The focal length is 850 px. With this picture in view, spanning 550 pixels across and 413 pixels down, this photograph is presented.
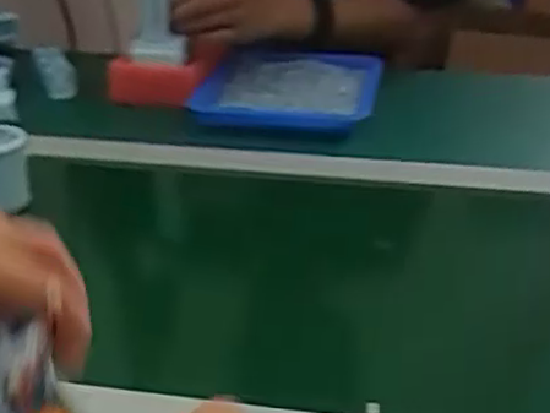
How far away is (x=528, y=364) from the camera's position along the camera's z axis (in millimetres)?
1202

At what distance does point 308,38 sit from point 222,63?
0.113 metres

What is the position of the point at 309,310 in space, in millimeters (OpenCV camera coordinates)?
(48, 147, 1190)

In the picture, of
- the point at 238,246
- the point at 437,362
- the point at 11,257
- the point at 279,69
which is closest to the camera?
the point at 11,257

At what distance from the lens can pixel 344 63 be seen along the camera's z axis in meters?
0.959

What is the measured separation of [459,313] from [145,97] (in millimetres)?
538

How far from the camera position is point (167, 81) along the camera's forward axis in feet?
2.812

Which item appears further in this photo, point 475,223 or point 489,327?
point 489,327

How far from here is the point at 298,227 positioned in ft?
3.454

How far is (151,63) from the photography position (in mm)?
890

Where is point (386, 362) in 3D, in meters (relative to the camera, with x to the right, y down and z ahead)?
(0.163, 0.228, 1.239)

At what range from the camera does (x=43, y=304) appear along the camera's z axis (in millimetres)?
303

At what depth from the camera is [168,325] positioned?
124.0cm

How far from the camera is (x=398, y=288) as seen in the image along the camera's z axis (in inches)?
44.75

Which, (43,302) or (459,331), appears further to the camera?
(459,331)

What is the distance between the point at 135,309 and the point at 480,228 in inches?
20.04

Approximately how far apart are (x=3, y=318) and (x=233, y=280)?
0.863m

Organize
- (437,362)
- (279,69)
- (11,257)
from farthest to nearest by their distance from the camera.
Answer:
(437,362)
(279,69)
(11,257)

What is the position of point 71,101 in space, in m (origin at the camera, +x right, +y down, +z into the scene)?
(-0.216, -0.112, 0.899)

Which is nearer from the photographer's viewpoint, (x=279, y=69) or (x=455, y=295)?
(x=279, y=69)

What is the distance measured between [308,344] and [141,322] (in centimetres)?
24.7

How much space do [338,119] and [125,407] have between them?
1.329 ft

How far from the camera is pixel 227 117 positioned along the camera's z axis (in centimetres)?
80.7
